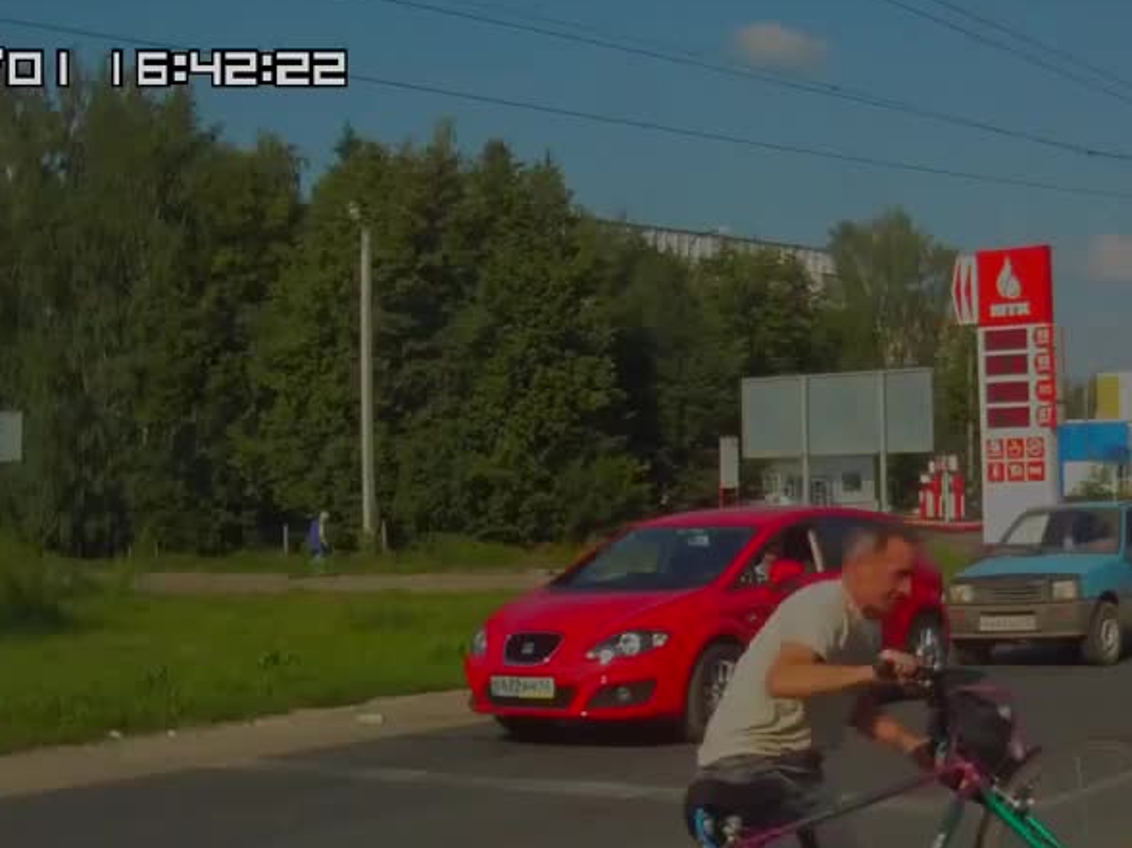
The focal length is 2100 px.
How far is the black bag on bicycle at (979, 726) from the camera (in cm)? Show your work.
Endpoints: (985, 686), (986, 772)
Actual size ≈ 25.2 cm
Size in the image = sqrt((986 - 985)^2 + (772 - 686)^2) = 86 px
Depth = focal length * actual size / size in the image = 2100 * 25.2 / 86 = 615.3 cm
